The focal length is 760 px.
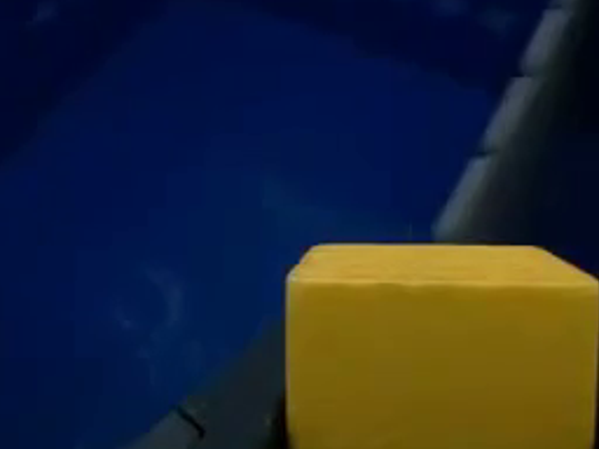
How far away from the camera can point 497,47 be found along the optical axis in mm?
413

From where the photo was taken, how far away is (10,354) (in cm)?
37.3

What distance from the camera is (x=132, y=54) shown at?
1.638 feet

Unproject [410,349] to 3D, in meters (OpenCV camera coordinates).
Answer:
(0.011, 0.012, 0.073)

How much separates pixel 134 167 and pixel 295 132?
0.094m

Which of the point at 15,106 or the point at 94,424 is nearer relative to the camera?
the point at 94,424

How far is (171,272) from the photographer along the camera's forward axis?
1.286 feet

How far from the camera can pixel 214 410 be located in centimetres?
7.6

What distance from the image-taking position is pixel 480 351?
0.073 meters

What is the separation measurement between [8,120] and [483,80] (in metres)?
0.277

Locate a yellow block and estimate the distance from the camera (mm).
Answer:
[443, 391], 73 mm

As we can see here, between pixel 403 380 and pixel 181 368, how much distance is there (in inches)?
11.79

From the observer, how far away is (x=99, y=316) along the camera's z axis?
0.381 metres

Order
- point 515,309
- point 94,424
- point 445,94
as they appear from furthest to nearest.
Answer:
point 445,94 → point 94,424 → point 515,309

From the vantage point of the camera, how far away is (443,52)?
17.21 inches

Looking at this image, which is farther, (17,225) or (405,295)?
(17,225)

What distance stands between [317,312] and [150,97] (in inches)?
16.52

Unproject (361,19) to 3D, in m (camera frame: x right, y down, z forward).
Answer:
(0.038, -0.124, 0.458)
